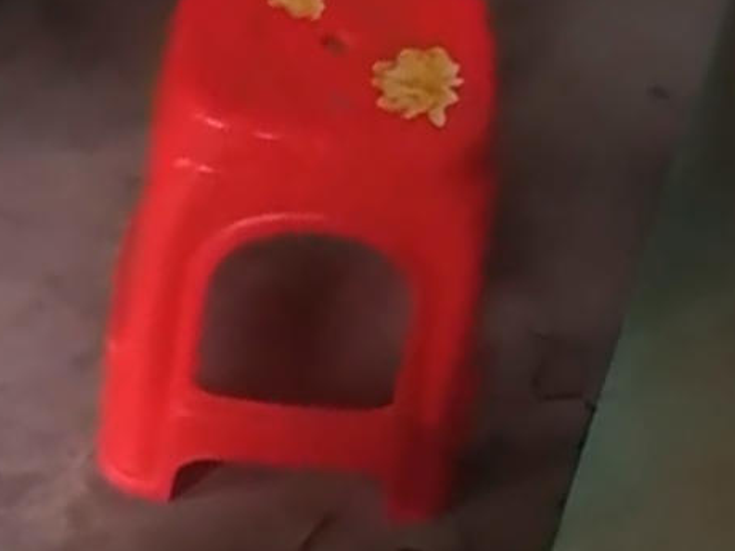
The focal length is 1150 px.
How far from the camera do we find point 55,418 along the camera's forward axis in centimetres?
131.5

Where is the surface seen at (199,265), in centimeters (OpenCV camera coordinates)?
(-15.4, -1.0, 105.1)

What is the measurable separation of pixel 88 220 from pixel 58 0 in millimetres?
673

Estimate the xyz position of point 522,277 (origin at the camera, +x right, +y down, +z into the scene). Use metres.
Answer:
(0.203, 0.003, 1.500)

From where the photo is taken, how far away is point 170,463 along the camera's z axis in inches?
47.86

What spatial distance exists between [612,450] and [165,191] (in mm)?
592

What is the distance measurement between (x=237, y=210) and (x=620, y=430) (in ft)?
1.535

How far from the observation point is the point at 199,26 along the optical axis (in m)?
1.045

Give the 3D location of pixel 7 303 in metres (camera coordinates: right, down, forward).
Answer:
(-0.453, 0.035, 1.442)

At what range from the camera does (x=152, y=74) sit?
79.17 inches

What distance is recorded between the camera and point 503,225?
59.26 inches

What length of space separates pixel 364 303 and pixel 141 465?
302 millimetres

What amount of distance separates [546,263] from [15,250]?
0.695 m

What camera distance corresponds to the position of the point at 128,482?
1.257 meters

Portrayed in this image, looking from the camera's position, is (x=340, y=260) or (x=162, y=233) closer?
(x=162, y=233)

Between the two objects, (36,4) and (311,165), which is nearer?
(311,165)

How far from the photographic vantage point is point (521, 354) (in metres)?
1.479

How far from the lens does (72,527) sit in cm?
124.4

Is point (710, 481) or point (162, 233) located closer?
point (710, 481)

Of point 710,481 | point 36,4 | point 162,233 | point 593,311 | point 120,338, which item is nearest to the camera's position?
point 710,481

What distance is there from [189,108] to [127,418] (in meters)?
0.401

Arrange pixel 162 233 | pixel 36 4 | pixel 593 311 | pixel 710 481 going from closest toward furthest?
1. pixel 710 481
2. pixel 162 233
3. pixel 593 311
4. pixel 36 4

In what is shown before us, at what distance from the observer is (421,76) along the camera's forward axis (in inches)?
40.87
